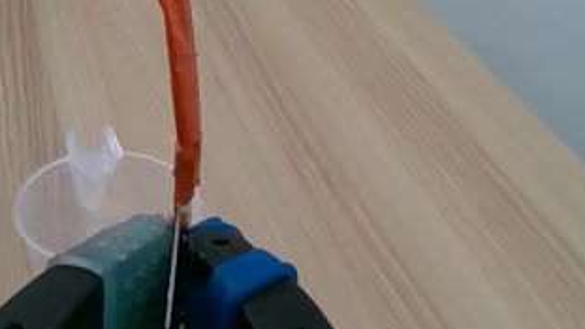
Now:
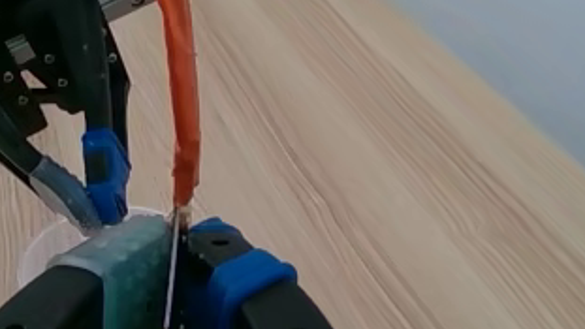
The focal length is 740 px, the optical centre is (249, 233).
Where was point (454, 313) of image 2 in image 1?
[442, 287]
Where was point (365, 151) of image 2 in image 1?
[362, 122]
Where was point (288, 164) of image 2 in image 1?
[285, 129]
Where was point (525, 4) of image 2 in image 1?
out of view
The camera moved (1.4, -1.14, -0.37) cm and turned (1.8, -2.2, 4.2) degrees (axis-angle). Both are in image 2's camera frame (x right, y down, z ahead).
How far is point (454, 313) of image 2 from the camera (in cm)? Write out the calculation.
Same point in image 1: (442, 287)
Lens distortion: small
Corrected for the turn = (442, 287) rotated by (-1.8, 2.2, -4.2) degrees = (478, 296)
Shift in x = 478 - 454 = 24 px
Pixels from centre = 478 - 249 = 229 px
Depth = (focal length * move right - pixels from centre * move ahead) / shift = (740 * 1.4 - 229 * (-0.37)) / 24 = (1036 - (-84.73)) / 24 = 1120.73 / 24 = 46.7 cm
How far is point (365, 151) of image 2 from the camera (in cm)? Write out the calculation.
Same point in image 1: (362, 122)
Lens distortion: small
Corrected for the turn = (362, 122) rotated by (-1.8, 2.2, -4.2) degrees = (383, 136)
Shift in x = 383 - 365 = 18 px
Pixels from centre = 383 - 249 = 134 px
Depth = (focal length * move right - pixels from centre * move ahead) / shift = (740 * 1.4 - 134 * (-0.37)) / 18 = (1036 - (-49.58)) / 18 = 1085.58 / 18 = 60.3 cm
